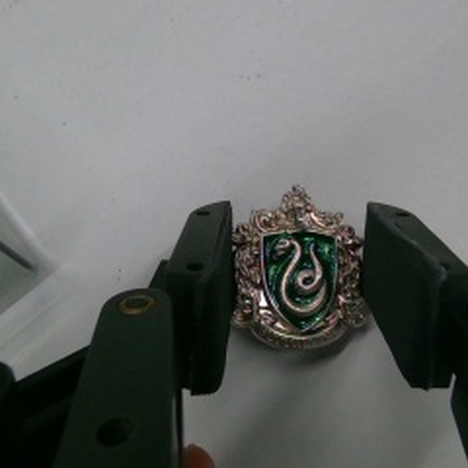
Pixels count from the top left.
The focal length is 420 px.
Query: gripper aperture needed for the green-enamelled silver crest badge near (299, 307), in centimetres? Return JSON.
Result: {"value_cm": 2.8}
